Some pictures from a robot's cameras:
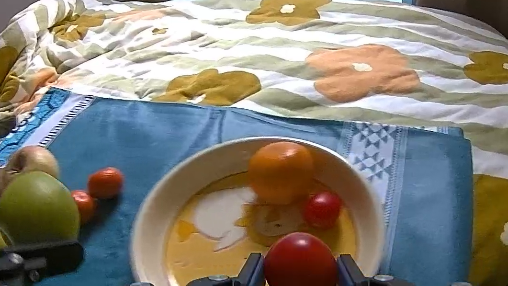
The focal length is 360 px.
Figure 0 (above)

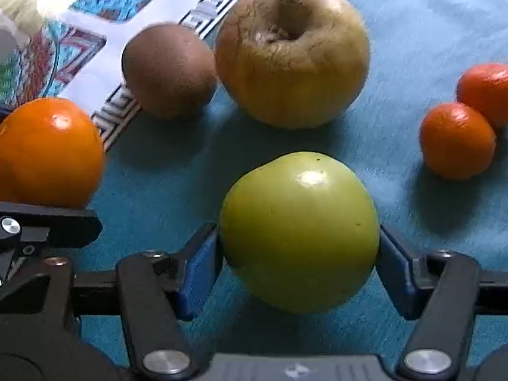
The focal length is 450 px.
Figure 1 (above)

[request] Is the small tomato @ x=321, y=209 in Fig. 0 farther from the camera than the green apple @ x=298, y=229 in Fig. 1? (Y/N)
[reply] Y
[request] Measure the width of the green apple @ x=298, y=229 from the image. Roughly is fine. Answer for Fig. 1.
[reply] 0.05 m
